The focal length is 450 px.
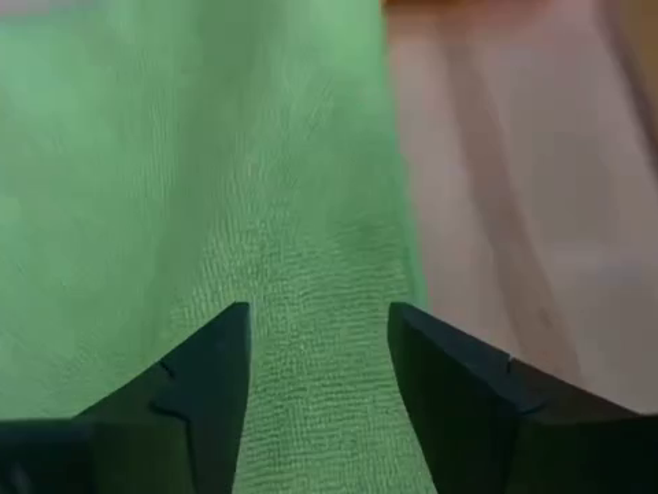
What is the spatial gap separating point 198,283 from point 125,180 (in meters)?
0.04

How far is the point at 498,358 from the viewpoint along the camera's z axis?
0.08 metres

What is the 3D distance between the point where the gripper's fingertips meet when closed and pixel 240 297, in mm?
38

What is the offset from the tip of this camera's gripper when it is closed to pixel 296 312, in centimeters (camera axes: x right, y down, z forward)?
(-1.1, 0.2, 2.6)

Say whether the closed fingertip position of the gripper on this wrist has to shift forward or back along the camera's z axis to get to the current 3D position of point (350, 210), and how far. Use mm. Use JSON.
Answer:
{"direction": "forward", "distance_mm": 33}

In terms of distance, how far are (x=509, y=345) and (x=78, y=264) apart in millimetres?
137

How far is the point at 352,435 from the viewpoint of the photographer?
132mm

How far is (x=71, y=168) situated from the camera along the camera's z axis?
0.470 feet

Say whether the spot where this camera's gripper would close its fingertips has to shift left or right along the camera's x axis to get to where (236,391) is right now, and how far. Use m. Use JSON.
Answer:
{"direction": "left", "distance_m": 0.018}

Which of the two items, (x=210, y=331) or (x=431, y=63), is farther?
(x=431, y=63)

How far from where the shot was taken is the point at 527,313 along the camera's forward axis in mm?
143

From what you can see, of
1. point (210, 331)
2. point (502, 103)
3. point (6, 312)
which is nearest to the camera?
point (210, 331)

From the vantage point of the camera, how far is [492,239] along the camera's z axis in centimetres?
14.6

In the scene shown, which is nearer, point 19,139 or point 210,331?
point 210,331

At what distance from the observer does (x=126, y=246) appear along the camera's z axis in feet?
0.46

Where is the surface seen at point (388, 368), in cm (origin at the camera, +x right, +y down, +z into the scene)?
(1.8, 3.6, 13.6)

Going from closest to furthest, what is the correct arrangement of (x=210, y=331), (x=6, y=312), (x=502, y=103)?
(x=210, y=331)
(x=6, y=312)
(x=502, y=103)

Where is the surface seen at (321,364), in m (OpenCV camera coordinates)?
(-0.003, 0.035, 0.134)

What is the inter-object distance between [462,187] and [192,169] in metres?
0.09

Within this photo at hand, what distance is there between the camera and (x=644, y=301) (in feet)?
0.48

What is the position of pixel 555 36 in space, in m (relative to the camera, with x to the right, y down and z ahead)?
(0.078, -0.073, 0.160)

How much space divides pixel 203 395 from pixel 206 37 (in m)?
0.13

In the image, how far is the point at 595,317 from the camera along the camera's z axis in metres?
0.14

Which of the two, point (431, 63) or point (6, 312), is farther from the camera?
point (431, 63)

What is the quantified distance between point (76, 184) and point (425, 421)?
129mm

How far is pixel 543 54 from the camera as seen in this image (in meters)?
0.16
